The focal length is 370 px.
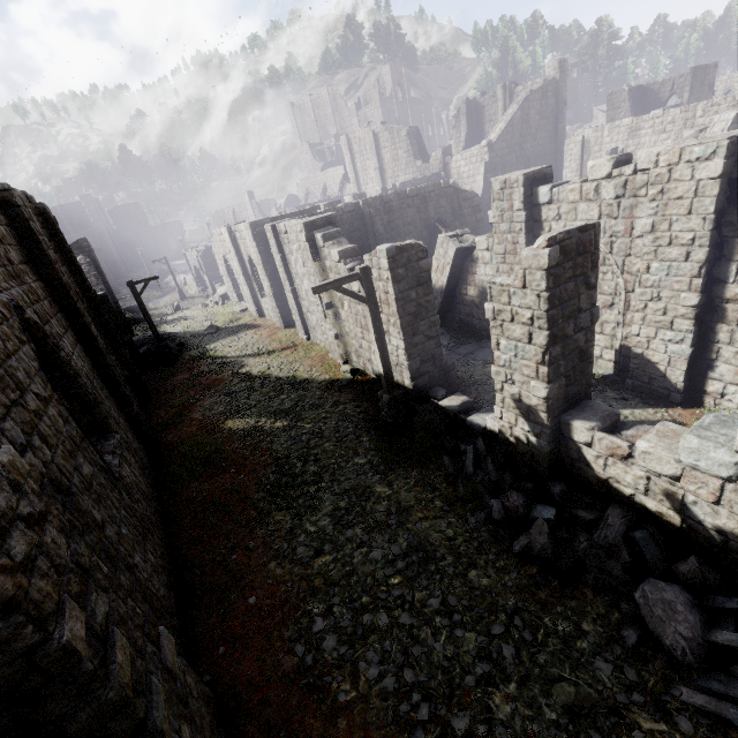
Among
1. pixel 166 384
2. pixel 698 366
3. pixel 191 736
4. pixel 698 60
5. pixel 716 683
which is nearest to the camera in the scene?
pixel 191 736

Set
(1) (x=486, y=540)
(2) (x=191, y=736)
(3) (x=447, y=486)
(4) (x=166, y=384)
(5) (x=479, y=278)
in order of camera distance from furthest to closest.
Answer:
(4) (x=166, y=384) → (5) (x=479, y=278) → (3) (x=447, y=486) → (1) (x=486, y=540) → (2) (x=191, y=736)

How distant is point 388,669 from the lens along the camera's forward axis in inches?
213

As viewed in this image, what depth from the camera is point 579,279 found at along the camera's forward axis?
6.02 m

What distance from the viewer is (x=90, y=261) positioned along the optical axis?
80.2 feet

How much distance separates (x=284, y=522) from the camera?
27.6 ft

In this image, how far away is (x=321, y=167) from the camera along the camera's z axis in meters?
51.0

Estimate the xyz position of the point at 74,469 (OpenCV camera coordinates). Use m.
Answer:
(-4.28, 1.46, 5.36)

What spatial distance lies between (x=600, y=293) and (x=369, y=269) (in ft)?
23.0

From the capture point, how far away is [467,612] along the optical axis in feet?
19.4

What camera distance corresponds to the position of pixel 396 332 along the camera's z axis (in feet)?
34.8

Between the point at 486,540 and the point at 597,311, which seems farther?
the point at 486,540

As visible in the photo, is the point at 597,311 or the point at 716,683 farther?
the point at 597,311

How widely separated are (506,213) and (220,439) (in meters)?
11.8

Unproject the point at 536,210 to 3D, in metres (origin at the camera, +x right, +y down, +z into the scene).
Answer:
(5.09, -4.81, 11.19)

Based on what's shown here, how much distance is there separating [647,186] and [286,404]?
39.8 feet

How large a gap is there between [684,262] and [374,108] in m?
66.9

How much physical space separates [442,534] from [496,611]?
5.53 feet

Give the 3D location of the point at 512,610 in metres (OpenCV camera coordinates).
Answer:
(2.26, 3.81, 5.82)

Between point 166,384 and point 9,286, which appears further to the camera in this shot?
point 166,384

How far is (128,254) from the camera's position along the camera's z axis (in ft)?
229

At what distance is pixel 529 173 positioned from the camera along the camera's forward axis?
35.6ft

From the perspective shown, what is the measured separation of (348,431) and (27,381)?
24.8 feet
